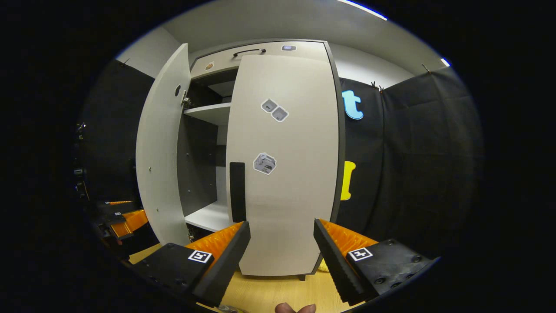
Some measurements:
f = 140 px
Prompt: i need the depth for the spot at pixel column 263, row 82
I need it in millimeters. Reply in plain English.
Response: The spot at pixel column 263, row 82 sits 266 mm from the camera.

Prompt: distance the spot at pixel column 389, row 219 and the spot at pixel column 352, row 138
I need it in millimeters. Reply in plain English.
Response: The straight-line distance between the spot at pixel column 389, row 219 and the spot at pixel column 352, row 138 is 775 mm.

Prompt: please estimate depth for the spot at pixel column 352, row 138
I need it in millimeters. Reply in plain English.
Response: The spot at pixel column 352, row 138 appears at a camera distance of 925 mm.

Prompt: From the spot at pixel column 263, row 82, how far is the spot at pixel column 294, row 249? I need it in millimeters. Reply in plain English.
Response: The segment joining the spot at pixel column 263, row 82 and the spot at pixel column 294, row 249 has a length of 464 mm.

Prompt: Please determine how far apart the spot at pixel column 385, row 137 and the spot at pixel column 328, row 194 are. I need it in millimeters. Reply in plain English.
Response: The real-world distance between the spot at pixel column 385, row 137 and the spot at pixel column 328, row 194 is approximately 1001 mm.

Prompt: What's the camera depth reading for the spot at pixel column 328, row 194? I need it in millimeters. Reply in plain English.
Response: By my estimate, the spot at pixel column 328, row 194 is 288 mm from the camera.

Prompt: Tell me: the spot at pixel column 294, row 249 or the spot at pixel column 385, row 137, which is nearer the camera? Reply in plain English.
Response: Checking the spot at pixel column 294, row 249 against the spot at pixel column 385, row 137, the one with less depth is the spot at pixel column 294, row 249.

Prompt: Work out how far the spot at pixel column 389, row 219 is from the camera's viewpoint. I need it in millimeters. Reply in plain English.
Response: The z-distance from the camera to the spot at pixel column 389, row 219 is 698 mm.

